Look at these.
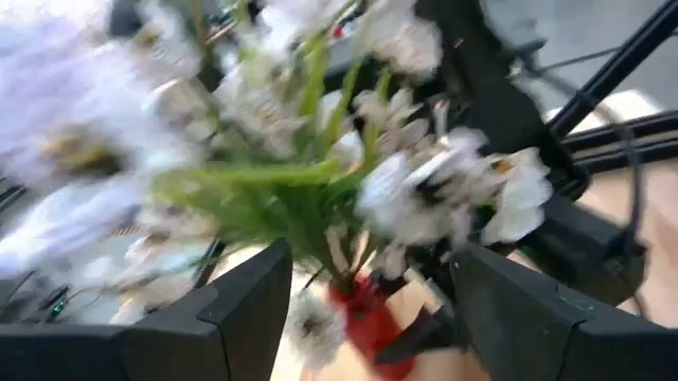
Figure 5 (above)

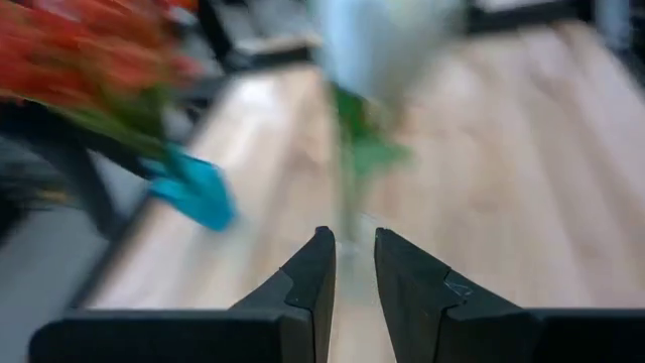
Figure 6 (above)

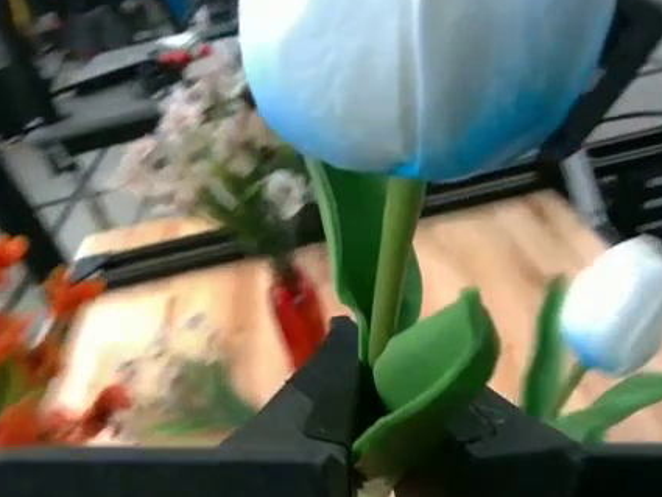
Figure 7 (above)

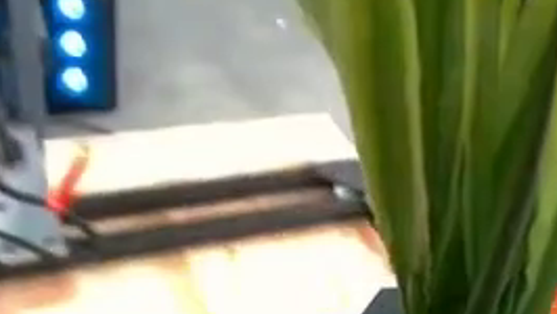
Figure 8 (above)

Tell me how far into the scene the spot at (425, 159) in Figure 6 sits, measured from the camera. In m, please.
around 0.458 metres
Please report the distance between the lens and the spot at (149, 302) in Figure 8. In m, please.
around 0.555 metres
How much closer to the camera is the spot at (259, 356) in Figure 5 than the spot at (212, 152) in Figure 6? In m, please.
0.532 metres
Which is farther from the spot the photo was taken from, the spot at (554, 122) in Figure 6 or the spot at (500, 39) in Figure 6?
the spot at (500, 39) in Figure 6
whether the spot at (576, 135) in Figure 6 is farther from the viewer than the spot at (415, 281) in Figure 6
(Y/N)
Y
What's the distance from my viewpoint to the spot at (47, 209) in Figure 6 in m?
around 2.181 metres
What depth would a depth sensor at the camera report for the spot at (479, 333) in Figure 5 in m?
around 0.088 metres
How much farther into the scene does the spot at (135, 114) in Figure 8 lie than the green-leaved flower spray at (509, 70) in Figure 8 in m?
around 2.303 metres
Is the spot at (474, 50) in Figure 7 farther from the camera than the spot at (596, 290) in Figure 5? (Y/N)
N
